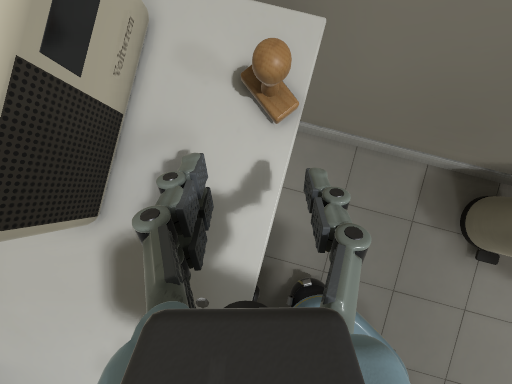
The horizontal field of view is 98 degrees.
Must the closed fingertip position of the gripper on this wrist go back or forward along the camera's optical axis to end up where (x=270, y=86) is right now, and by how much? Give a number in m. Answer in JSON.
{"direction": "forward", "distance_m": 0.055}

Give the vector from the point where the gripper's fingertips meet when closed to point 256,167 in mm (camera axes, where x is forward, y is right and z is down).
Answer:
(92, 0, -23)

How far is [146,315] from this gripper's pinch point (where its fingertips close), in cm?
10.0

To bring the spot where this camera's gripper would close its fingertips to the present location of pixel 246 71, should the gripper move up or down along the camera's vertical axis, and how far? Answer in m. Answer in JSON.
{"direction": "up", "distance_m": 0.117}

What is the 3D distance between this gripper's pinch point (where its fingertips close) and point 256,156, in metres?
0.10

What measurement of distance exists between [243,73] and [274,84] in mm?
54

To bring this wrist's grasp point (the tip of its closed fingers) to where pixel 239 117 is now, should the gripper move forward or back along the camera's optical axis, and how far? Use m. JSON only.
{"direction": "forward", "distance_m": 0.092}

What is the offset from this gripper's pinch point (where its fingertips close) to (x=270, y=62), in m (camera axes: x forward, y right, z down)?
(0.017, 0.010, -0.092)

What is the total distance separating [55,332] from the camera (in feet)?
0.80

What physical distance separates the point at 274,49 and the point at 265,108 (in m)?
0.07

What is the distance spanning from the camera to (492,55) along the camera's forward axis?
380mm

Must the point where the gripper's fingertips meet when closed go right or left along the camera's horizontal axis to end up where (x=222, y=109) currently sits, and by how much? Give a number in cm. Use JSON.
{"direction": "left", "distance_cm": 3.7}

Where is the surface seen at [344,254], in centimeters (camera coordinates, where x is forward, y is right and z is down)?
(8.8, 3.5, 2.5)

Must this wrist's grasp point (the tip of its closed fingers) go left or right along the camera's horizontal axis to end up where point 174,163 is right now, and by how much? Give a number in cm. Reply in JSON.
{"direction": "left", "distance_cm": 8.9}

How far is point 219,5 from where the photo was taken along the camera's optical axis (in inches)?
9.38

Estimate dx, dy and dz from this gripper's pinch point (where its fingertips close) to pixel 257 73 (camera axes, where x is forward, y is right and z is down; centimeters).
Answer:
(2.7, 0.1, -8.9)

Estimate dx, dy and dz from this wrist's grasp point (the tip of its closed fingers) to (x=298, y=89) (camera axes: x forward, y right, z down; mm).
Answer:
(90, 45, -106)

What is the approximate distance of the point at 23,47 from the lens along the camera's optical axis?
132mm

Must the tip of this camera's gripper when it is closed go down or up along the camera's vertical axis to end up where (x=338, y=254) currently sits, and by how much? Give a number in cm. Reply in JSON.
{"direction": "down", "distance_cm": 2.9}
